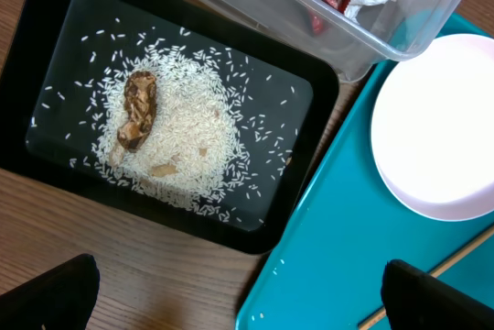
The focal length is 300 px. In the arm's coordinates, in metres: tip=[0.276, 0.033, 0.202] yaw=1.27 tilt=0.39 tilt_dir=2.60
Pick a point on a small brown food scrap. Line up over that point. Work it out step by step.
Small brown food scrap: at (166, 170)
Going straight down, the gripper lands at: (220, 182)
Error right in the image ≈ -0.053 m
Error up in the image ≈ 0.013 m
Image right, in the arm's axes = (cos(yaw), sin(yaw)) = (cos(1.27), sin(1.27)) = (0.296, 0.955)
Image up, in the arm's axes = (-sin(yaw), cos(yaw)) = (-0.955, 0.296)
Move = error right × image right + error up × image up = -0.053 × (0.296, 0.955) + 0.013 × (-0.955, 0.296) = (-0.028, -0.047) m
New position = tip + move = (0.276, 0.033) + (-0.028, -0.047) = (0.248, -0.014) m
Distance to move = √((-0.028)² + (-0.047)²) = 0.055 m
Lined up already (within 0.02 m)? 0.055 ≥ 0.02, so no
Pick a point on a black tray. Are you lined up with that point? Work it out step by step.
Black tray: at (48, 58)
Going straight down, the gripper lands at: (220, 182)
Error right in the image ≈ -0.160 m
Error up in the image ≈ 0.117 m
Image right, in the arm's axes = (cos(yaw), sin(yaw)) = (cos(1.27), sin(1.27)) = (0.296, 0.955)
Image up, in the arm's axes = (-sin(yaw), cos(yaw)) = (-0.955, 0.296)
Move = error right × image right + error up × image up = -0.160 × (0.296, 0.955) + 0.117 × (-0.955, 0.296) = (-0.159, -0.118) m
New position = tip + move = (0.276, 0.033) + (-0.159, -0.118) = (0.117, -0.085) m
Distance to move = √((-0.159)² + (-0.118)²) = 0.198 m
Lined up (within 0.02 m)? 0.198 ≥ 0.02, so no
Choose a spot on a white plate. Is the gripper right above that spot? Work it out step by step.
White plate: at (453, 124)
Going straight down, the gripper lands at: (220, 182)
Error right in the image ≈ 0.245 m
Error up in the image ≈ 0.063 m
Image right, in the arm's axes = (cos(yaw), sin(yaw)) = (cos(1.27), sin(1.27)) = (0.296, 0.955)
Image up, in the arm's axes = (-sin(yaw), cos(yaw)) = (-0.955, 0.296)
Move = error right × image right + error up × image up = 0.245 × (0.296, 0.955) + 0.063 × (-0.955, 0.296) = (0.012, 0.253) m
New position = tip + move = (0.276, 0.033) + (0.012, 0.253) = (0.288, 0.286) m
Distance to move = √(0.012² + 0.253²) = 0.253 m
Lined up (within 0.02 m)? 0.253 ≥ 0.02, so no
